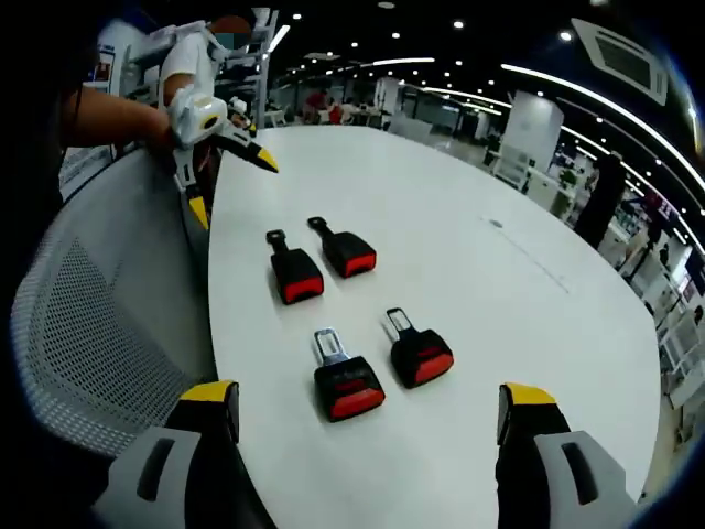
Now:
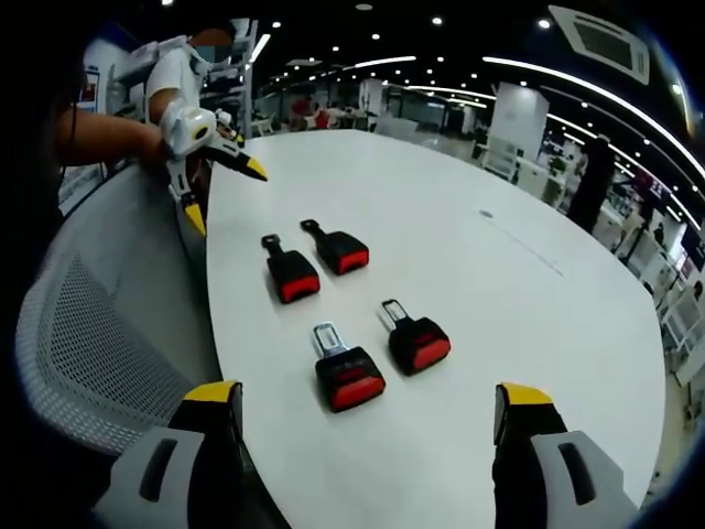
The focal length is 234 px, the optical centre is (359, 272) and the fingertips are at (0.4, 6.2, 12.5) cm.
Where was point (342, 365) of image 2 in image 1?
[342, 375]
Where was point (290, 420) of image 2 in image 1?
[286, 427]
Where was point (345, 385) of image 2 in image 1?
[344, 396]
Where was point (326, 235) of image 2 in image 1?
[333, 234]
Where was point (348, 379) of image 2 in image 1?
[347, 390]
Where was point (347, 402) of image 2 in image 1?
[345, 413]
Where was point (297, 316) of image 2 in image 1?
[299, 319]
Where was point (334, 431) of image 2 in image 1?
[330, 441]
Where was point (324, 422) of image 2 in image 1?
[320, 431]
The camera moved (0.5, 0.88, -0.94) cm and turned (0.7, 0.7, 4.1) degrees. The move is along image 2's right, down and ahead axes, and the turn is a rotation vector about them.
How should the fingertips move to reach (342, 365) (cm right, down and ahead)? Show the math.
In image 1: (342, 375)
Lens distortion: too large to triangulate
Depth by eye ≈ 19.2 cm
Right of the camera ≈ -1.4 cm
Down from the camera ≈ 8.2 cm
From the fingertips = (right, down, depth) - fingertips = (-1.4, 8.2, 19.2) - (0.4, 6.2, 12.5) = (-1.8, 2.0, 6.7) cm
Would the fingertips close on that exact spot? no
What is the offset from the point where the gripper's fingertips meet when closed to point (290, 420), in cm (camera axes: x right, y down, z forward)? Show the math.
In image 1: (286, 427)
Lens distortion: too large to triangulate
Depth by eye ≈ 16.9 cm
Right of the camera ≈ -6.1 cm
Down from the camera ≈ 13.0 cm
From the fingertips = (right, down, depth) - fingertips = (-6.1, 13.0, 16.9) - (0.4, 6.2, 12.5) = (-6.5, 6.8, 4.4) cm
Would the fingertips close on that exact spot? no
